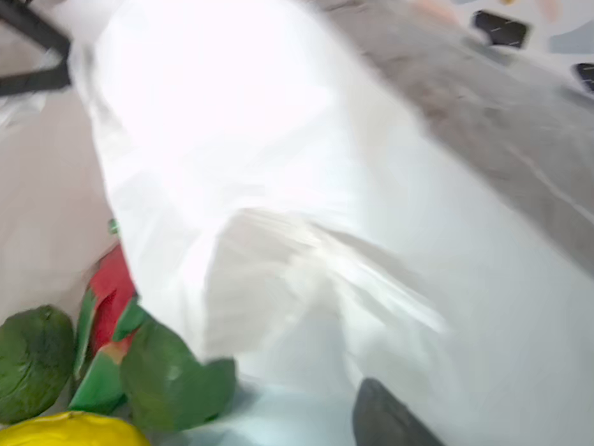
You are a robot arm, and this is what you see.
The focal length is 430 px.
(1) Give a pixel on a plastic bag, and its distance along the optical axis in inches.
Solution: column 233, row 96, 5.9 inches
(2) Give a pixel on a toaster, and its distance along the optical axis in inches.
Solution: toaster not visible
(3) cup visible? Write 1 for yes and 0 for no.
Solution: 0
